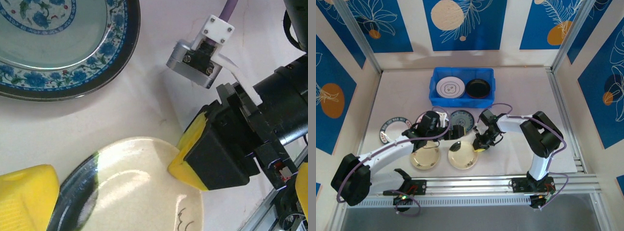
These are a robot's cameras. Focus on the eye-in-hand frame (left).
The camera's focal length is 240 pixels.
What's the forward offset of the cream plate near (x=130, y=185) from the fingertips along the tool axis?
~3.1 in.
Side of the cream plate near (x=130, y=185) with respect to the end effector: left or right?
Left.
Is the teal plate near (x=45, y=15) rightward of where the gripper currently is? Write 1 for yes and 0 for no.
0
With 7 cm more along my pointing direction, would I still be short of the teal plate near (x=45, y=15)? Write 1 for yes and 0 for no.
1
